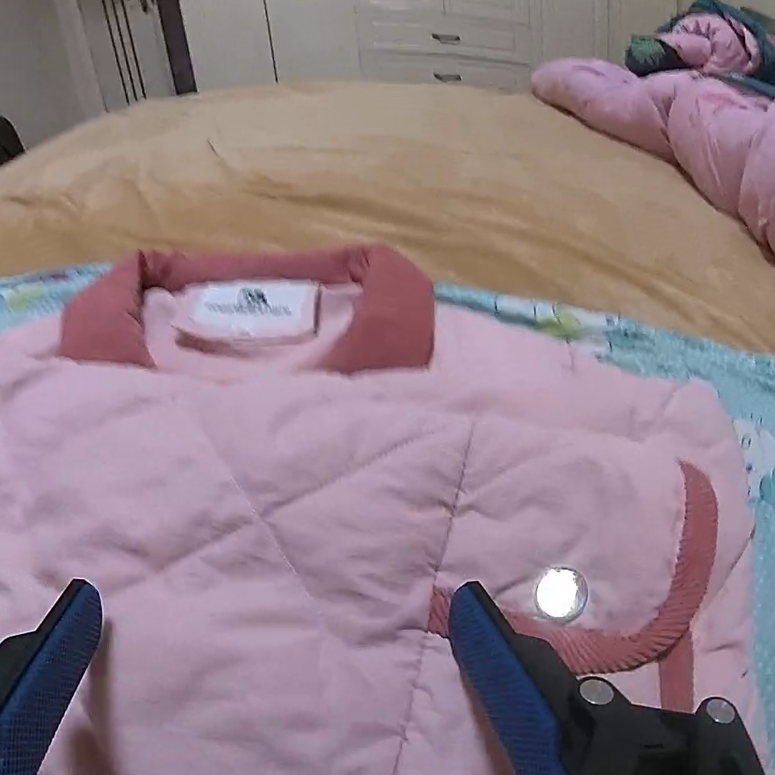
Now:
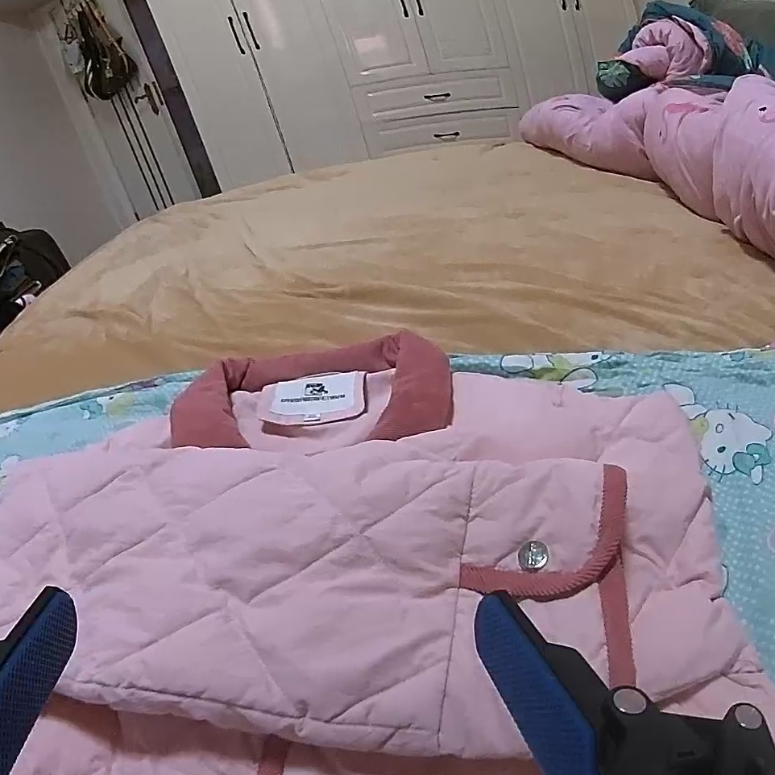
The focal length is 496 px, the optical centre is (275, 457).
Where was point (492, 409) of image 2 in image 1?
[488, 359]
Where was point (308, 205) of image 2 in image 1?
[287, 113]
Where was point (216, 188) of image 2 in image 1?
[193, 91]
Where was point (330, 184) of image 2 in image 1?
[315, 97]
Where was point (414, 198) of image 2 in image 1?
[406, 122]
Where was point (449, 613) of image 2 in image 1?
[402, 687]
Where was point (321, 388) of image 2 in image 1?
[259, 297]
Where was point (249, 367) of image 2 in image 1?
[175, 263]
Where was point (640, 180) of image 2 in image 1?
[656, 158]
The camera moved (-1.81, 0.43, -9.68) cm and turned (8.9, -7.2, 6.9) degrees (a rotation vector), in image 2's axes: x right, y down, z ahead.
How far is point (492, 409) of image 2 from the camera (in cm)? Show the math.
Match in image 1: (488, 359)
Lens distortion: too large to triangulate
Estimated depth ≈ 33.7 cm
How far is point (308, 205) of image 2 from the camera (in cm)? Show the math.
Match in image 1: (287, 113)
Lens distortion: too large to triangulate
Estimated depth ≈ 103.6 cm
